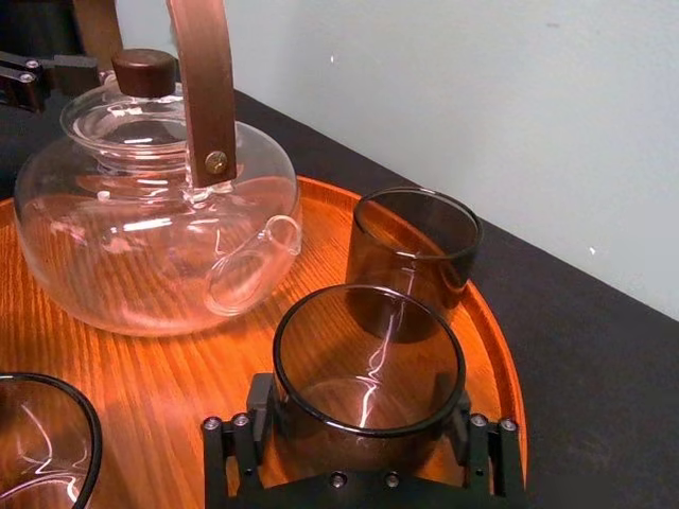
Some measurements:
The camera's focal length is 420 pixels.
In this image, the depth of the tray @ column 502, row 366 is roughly 20.7 centimetres.
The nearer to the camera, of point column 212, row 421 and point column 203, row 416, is point column 212, row 421.
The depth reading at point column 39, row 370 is 19.4 centimetres.
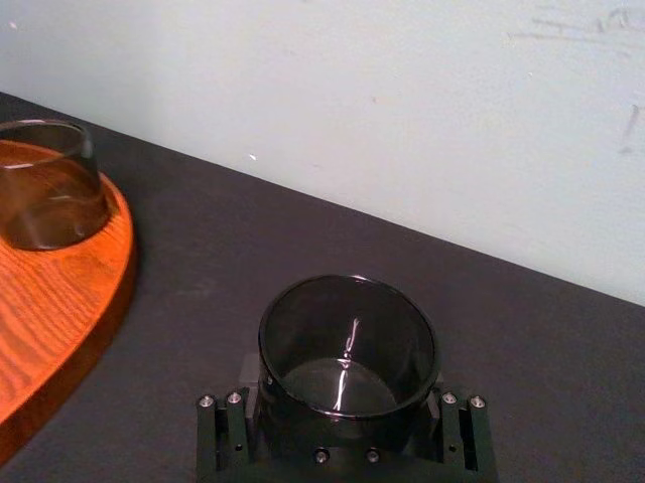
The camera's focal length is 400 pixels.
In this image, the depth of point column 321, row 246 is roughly 29.3 centimetres.
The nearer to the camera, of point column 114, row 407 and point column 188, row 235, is point column 114, row 407.
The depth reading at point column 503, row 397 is 20.5 centimetres.
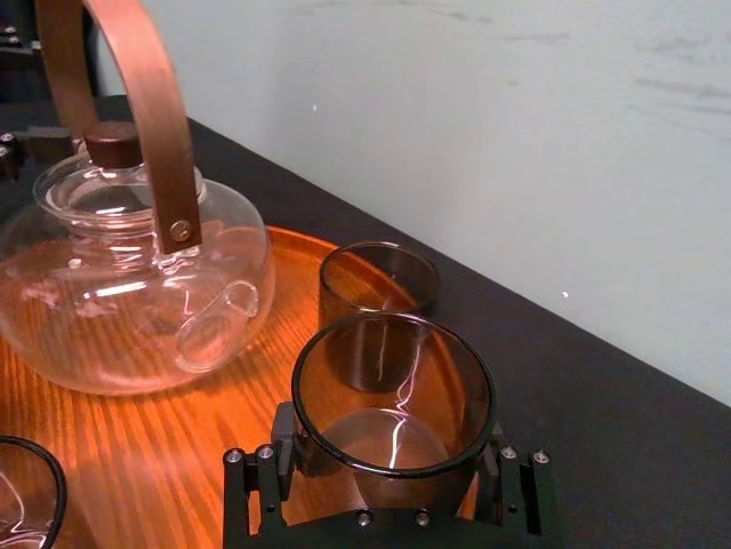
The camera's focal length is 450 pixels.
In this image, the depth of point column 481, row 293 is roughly 35.8 centimetres.
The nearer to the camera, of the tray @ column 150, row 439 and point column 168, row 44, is the tray @ column 150, row 439.
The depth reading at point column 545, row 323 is 33.1 centimetres.
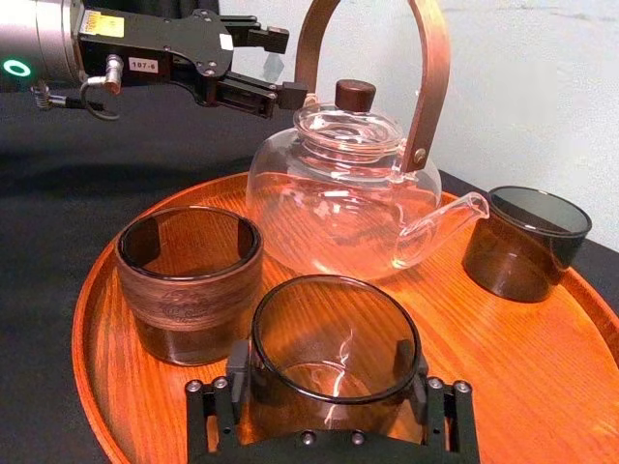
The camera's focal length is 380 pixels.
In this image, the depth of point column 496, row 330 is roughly 24.3 centimetres.
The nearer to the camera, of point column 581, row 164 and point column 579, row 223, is point column 579, row 223.
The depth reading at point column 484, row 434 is 18.2 centimetres.
